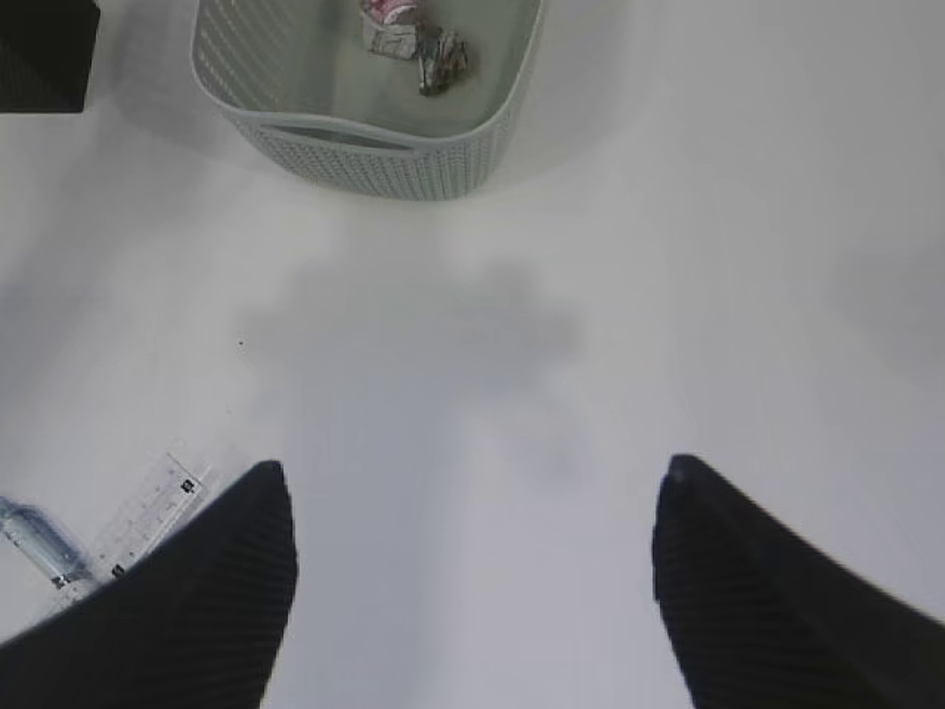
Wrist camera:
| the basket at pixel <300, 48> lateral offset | left 9 centimeters |
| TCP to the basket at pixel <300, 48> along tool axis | 35 centimeters |
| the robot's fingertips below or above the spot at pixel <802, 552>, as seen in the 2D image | above |
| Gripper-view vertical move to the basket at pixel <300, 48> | up |
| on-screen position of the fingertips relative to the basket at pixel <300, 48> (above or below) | below |
